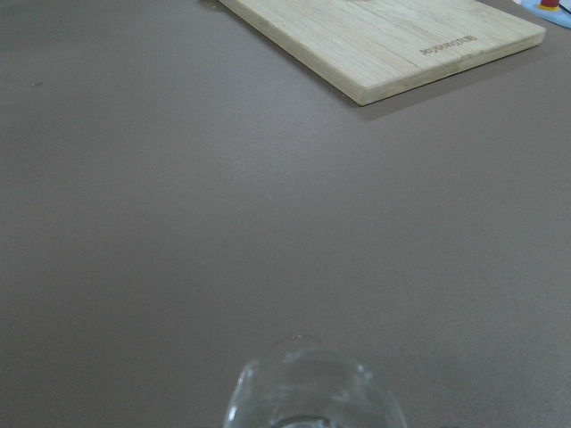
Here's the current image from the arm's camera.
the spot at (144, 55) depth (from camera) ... 15.8 in
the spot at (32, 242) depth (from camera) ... 9.3 in
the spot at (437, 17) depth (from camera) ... 17.1 in
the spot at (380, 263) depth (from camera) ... 9.0 in
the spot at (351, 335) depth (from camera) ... 7.8 in
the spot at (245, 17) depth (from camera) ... 17.8 in
